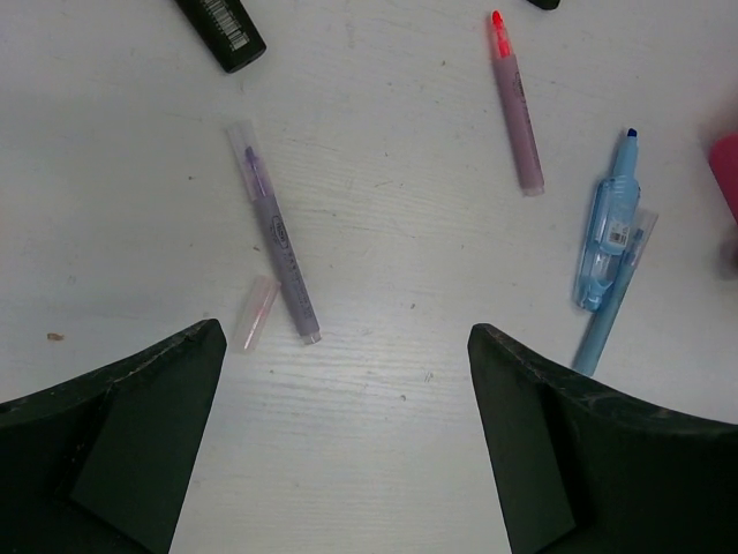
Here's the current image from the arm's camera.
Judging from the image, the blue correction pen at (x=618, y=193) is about 118 millimetres long.
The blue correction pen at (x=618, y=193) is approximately 26 millimetres in width.
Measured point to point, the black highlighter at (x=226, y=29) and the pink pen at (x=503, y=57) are 151 millimetres apart.
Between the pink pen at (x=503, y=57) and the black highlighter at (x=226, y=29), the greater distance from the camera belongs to the pink pen.
